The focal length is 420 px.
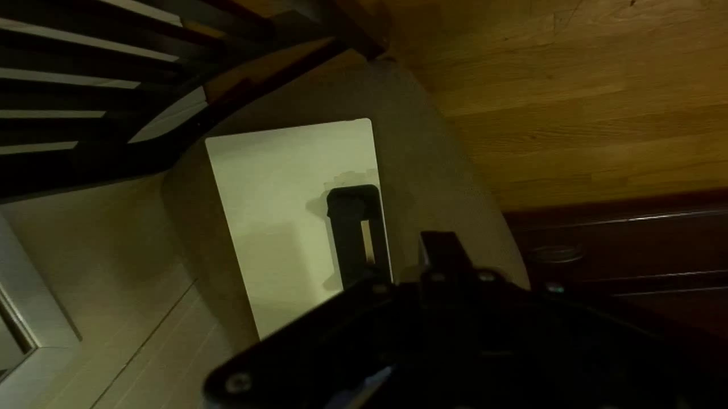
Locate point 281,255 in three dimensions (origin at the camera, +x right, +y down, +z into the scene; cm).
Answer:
(-10.7, 6.1, 52.5)

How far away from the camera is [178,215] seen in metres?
0.547

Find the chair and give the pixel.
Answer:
[429, 165]

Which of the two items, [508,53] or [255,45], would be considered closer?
[255,45]

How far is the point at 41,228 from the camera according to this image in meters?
0.497

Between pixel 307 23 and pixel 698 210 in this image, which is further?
pixel 698 210

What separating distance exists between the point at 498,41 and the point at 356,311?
0.846 meters

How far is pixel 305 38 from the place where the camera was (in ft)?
1.180

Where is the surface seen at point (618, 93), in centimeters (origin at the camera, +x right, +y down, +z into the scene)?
(51.3, -23.3, 85.1)

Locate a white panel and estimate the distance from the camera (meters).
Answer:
[273,188], 0.492 meters

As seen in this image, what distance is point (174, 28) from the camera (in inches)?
11.56

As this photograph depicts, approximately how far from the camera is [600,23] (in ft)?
2.624

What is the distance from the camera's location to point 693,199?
927 mm

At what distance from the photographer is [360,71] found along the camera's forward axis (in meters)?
0.455

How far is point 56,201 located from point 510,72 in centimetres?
80.3

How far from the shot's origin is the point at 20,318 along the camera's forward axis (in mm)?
445

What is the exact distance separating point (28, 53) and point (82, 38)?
0.137 feet

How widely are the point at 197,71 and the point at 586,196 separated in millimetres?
873

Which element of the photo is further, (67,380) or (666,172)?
(666,172)
